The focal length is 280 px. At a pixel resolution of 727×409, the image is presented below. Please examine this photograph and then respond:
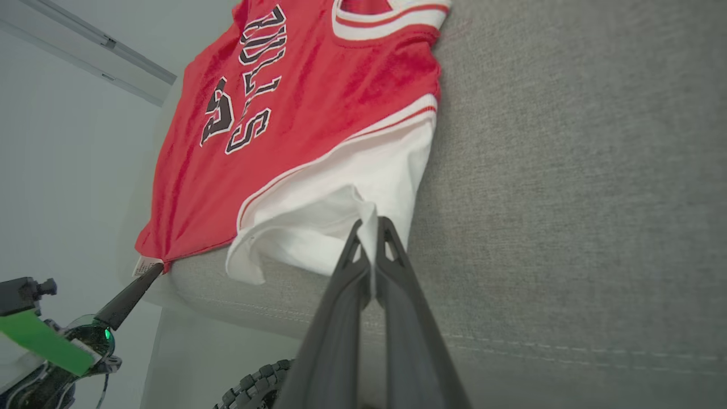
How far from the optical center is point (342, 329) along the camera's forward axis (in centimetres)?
6.4

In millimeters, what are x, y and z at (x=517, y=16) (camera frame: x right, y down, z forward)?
(71, -86, 125)

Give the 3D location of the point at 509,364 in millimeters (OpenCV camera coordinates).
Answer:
(64, 71, 120)

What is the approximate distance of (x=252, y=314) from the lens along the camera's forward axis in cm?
22.6

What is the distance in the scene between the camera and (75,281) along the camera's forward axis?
74.3 centimetres

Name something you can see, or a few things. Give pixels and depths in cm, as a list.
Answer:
- cloth (296, 114): 21.4 cm

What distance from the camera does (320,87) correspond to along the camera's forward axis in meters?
0.200

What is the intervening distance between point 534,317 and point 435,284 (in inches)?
1.68

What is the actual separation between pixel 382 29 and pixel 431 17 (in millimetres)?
32

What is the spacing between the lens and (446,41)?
5.73 inches

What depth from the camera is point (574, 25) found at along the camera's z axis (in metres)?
0.110

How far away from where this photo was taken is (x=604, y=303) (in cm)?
9.9

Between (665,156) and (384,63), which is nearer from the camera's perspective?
(665,156)

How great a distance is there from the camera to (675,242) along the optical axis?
8.7cm

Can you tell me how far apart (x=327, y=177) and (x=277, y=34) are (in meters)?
0.188

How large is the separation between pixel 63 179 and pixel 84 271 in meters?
0.269

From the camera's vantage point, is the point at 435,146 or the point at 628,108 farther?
the point at 435,146
